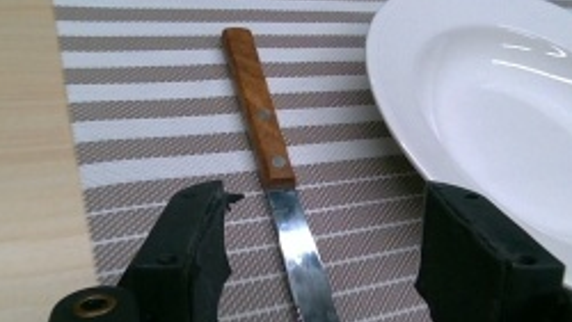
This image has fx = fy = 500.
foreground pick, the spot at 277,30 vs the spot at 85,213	the spot at 85,213
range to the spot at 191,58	253 mm
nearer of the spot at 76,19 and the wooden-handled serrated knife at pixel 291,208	the wooden-handled serrated knife at pixel 291,208
